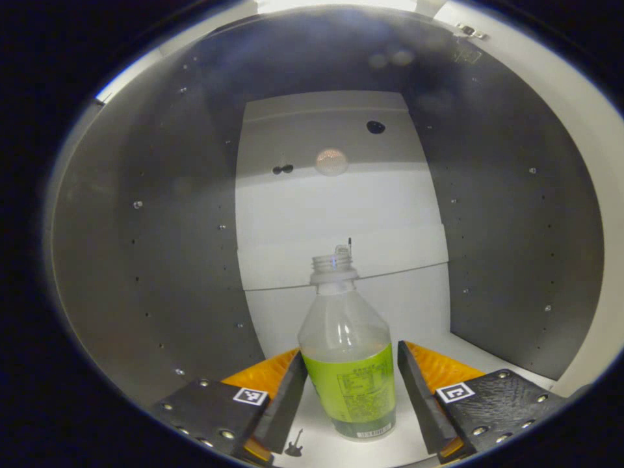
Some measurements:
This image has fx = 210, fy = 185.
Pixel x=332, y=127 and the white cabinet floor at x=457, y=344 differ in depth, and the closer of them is the white cabinet floor at x=457, y=344.
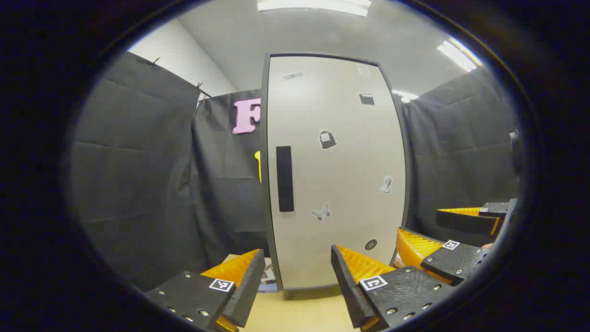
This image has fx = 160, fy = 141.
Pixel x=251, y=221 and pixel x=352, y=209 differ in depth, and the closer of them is pixel x=352, y=209.
